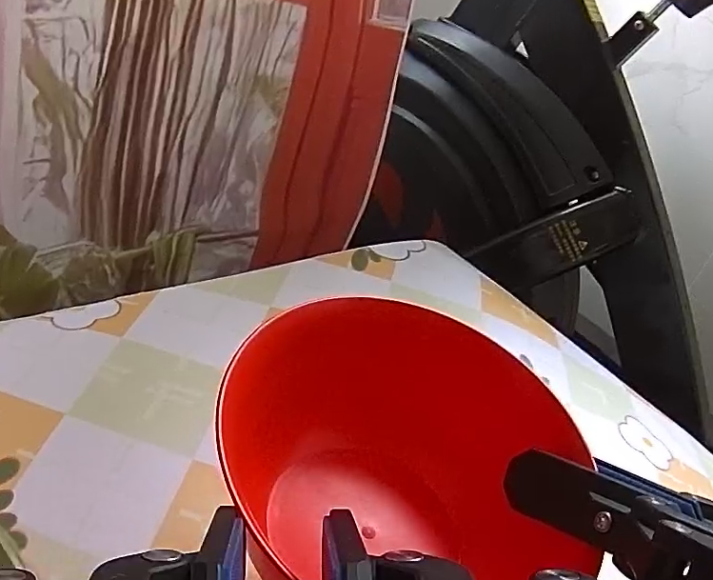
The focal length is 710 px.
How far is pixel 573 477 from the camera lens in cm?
18.8

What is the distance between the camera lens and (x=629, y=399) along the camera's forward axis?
41.1 cm

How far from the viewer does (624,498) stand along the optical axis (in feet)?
0.57

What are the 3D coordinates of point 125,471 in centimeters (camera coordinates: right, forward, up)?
(-8.8, 25.7, -6.9)

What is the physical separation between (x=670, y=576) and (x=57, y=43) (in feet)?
1.24

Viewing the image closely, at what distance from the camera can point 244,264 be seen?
0.56 m

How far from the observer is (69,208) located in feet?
1.43

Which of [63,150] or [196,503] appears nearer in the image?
[196,503]

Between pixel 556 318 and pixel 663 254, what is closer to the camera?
pixel 663 254

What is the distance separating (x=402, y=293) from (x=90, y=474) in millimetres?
214

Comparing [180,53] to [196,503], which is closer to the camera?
[196,503]

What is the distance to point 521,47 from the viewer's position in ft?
1.98

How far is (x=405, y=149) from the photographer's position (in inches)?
27.05

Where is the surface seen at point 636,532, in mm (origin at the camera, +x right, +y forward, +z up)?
(72, 162, -59)

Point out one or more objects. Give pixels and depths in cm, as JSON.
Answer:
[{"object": "red bowl", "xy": [388, 417], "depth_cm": 22.8}, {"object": "black exercise bike", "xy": [541, 122], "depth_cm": 58.9}]

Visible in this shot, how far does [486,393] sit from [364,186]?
39.9 cm

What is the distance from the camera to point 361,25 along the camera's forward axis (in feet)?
1.63

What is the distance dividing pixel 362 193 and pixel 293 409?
0.41m
